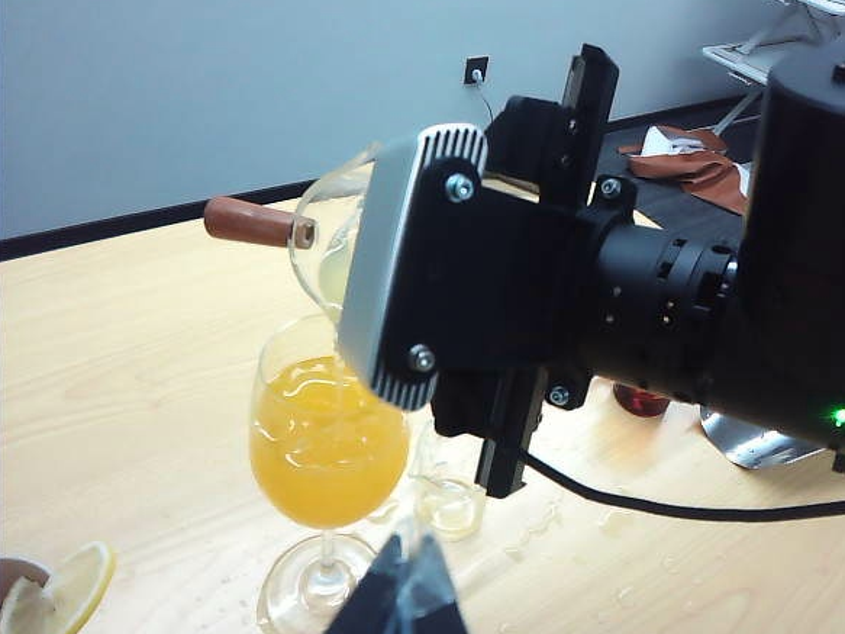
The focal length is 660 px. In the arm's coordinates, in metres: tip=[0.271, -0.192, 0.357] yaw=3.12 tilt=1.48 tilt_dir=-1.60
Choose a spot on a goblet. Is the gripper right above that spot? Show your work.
Goblet: pixel (326, 444)
Where the gripper would land: below the picture
Gap right in the picture ~ -0.044 m
Gap up in the picture ~ 0.143 m
Picture right, in the arm's axes = (cos(yaw), sin(yaw)) = (cos(3.12), sin(3.12)) = (-1.000, 0.022)
Picture up, in the arm's axes = (-sin(yaw), cos(yaw)) = (-0.022, -1.000)
Move = gap right * picture right + gap up * picture up = -0.044 * (-1.000, 0.022) + 0.143 * (-0.022, -1.000) = (0.041, -0.144) m
Goal = tip + move = (0.271, -0.192) + (0.041, -0.144) = (0.312, -0.336) m
Distance to move = sqrt(0.041**2 + (-0.144)**2) = 0.150 m
Lined up (within 0.02 m)? 0.150 >= 0.02, so no
